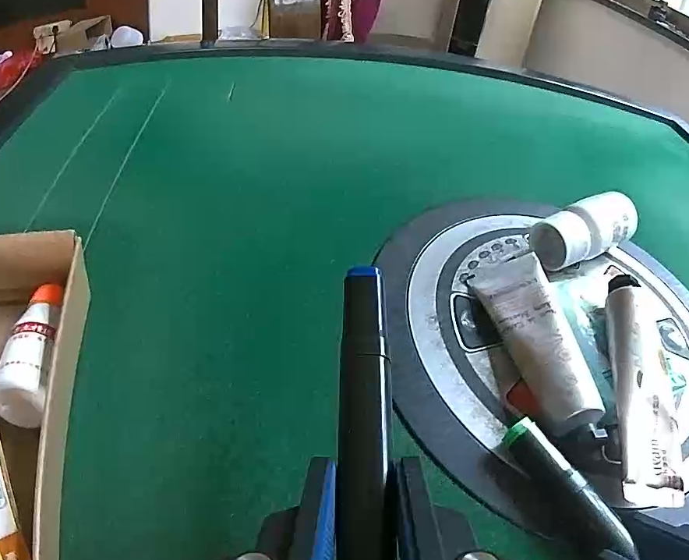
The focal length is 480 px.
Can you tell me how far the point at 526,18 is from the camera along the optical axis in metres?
1.597

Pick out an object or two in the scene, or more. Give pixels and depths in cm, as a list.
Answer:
- tabletop [227, 196]: 27.9 cm
- cardboard box [64, 352]: 15.4 cm
- white pill bottle [586, 228]: 24.2 cm
- small white bottle [26, 356]: 14.4 cm
- blue-capped marker [364, 415]: 11.8 cm

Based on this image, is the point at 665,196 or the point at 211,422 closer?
the point at 211,422

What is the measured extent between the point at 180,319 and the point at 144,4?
2060 mm

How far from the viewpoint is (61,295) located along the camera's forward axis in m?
0.181

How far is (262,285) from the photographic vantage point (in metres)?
0.229

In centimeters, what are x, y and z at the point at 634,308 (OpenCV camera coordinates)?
(13.7, 1.0, 19.8)

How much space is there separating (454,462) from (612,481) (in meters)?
0.067

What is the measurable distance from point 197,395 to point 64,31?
213.1 cm

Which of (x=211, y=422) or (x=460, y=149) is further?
(x=460, y=149)

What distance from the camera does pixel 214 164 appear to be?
30.6cm

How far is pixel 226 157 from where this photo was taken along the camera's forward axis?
0.312 meters

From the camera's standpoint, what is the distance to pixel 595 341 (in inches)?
8.02

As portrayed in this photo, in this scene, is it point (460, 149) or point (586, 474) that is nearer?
point (586, 474)

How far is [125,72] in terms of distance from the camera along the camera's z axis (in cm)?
43.5

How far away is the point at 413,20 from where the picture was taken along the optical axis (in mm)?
1946

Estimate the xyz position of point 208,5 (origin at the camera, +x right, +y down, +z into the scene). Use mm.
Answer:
(-279, -570, 843)

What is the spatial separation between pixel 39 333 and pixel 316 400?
114 millimetres
